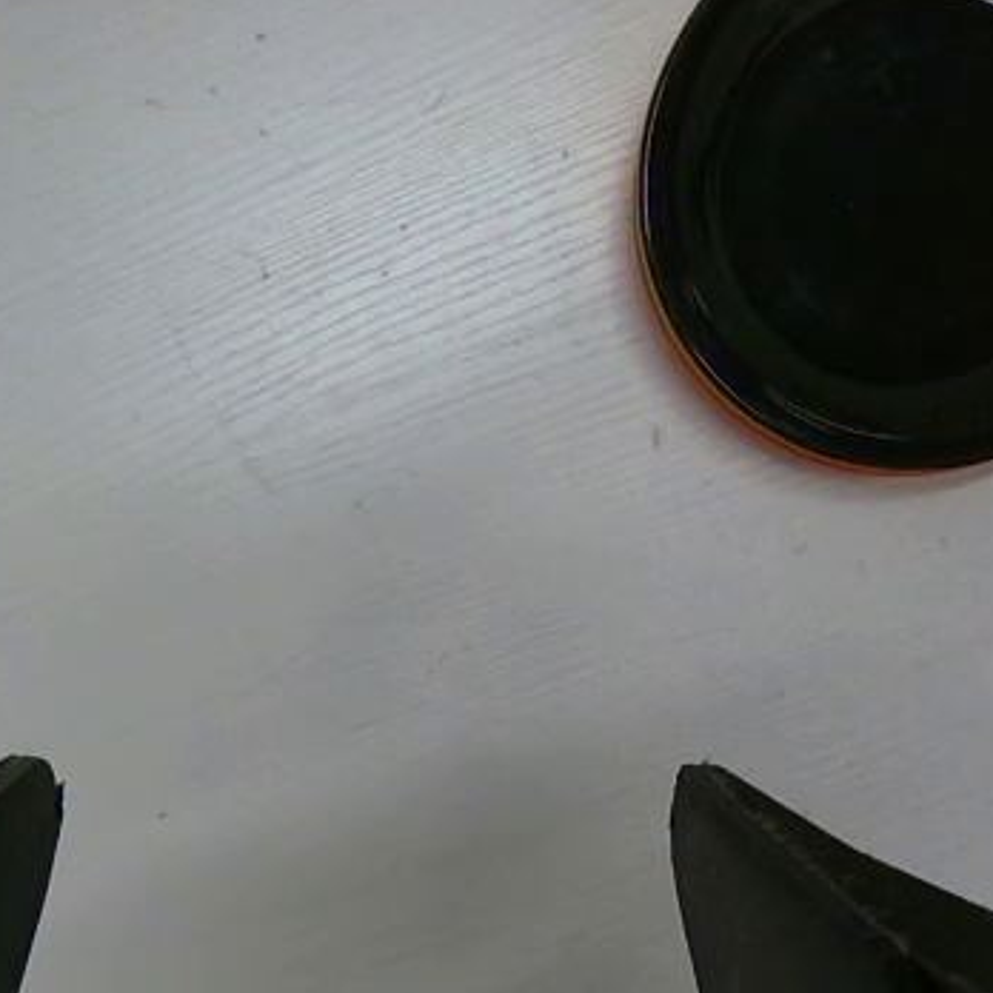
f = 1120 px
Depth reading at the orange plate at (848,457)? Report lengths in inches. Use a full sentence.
The camera sees the orange plate at (848,457) at a depth of 11.9 inches.
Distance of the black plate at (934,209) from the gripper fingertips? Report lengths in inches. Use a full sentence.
From the fingertips, the distance to the black plate at (934,209) comes to 10.1 inches.
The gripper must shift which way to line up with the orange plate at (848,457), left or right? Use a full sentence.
To grasp the orange plate at (848,457), the jaws have to slide right.
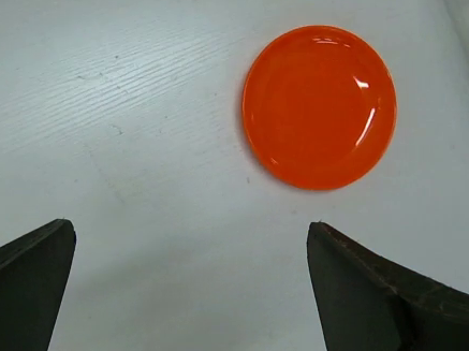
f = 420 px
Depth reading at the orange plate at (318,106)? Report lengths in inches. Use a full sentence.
The camera sees the orange plate at a depth of 15.6 inches.
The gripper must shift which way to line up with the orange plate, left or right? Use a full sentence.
To grasp the orange plate, the jaws have to slide right.
